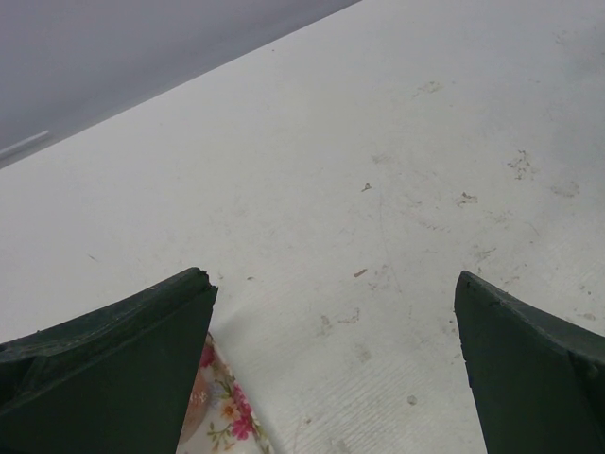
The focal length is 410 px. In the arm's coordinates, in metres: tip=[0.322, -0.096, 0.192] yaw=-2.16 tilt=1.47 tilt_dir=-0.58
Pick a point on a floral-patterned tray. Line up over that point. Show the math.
Floral-patterned tray: at (221, 429)
Where the gripper would land: (360, 391)
Error right in the picture ≈ -0.102 m
Error up in the picture ≈ -0.026 m
Picture right, in the arm's axes = (cos(yaw), sin(yaw)) = (cos(-2.16), sin(-2.16)) = (-0.556, -0.831)
Picture up, in the arm's axes = (-sin(yaw), cos(yaw)) = (0.831, -0.556)
Move = error right × picture right + error up × picture up = -0.102 × (-0.556, -0.831) + (-0.026) × (0.831, -0.556) = (0.035, 0.099) m
Goal = tip + move = (0.322, -0.096) + (0.035, 0.099) = (0.357, 0.003) m
Length of the move = √(0.035² + 0.099²) = 0.105 m
Lined up to begin with (within 0.02 m)? 0.105 ≥ 0.02, so no
